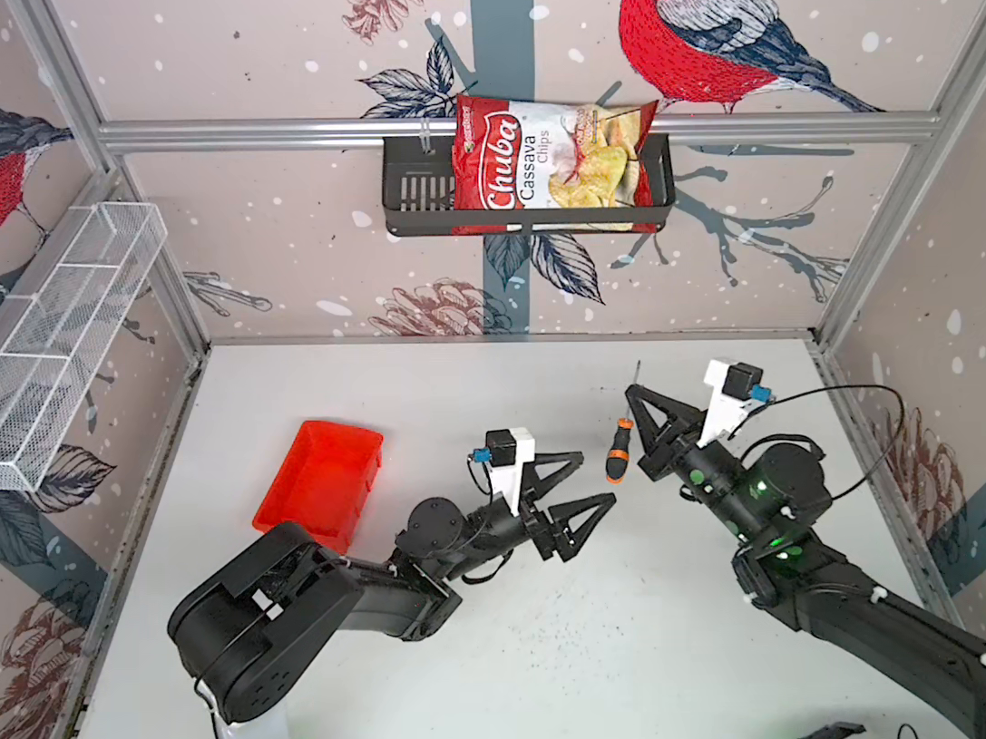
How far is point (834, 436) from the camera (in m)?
1.103
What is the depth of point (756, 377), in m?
0.660
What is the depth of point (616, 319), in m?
1.248
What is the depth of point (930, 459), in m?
0.995
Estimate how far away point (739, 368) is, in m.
0.656
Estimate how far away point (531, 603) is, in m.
0.913
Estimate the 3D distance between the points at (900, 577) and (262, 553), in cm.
88.8
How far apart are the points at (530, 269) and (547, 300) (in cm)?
7.4
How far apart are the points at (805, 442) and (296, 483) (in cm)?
72.7
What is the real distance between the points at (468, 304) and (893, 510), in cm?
78.6
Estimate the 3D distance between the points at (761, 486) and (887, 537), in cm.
52.7
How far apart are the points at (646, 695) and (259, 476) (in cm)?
65.2
